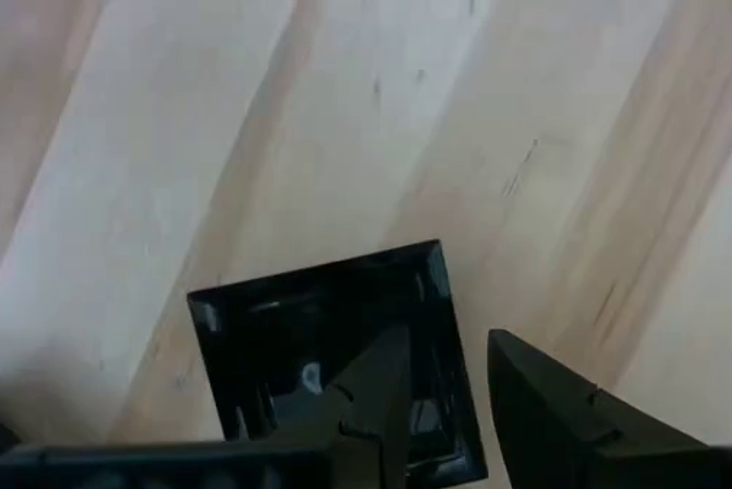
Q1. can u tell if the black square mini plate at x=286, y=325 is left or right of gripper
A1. left

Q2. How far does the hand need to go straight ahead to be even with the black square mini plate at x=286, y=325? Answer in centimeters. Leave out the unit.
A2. 1.9

